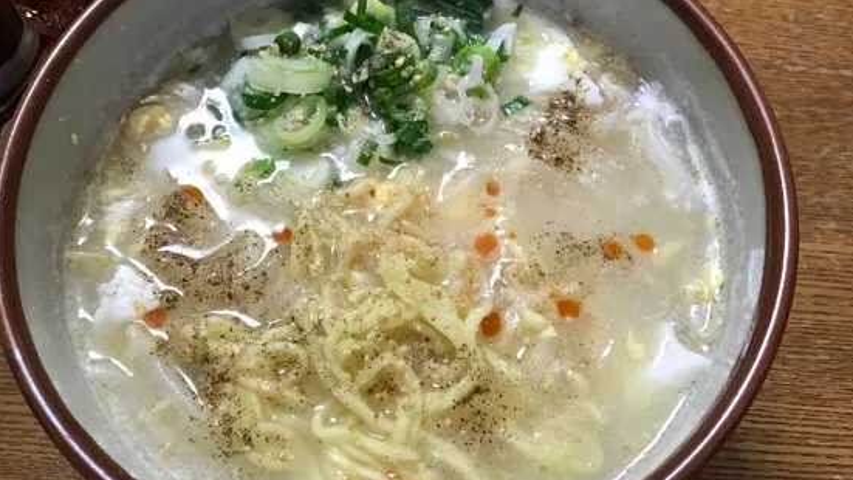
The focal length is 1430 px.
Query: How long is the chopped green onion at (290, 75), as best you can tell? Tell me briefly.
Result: 0.021 m end to end.
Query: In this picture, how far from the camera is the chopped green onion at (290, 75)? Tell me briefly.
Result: Roughly 0.367 m from the viewpoint.
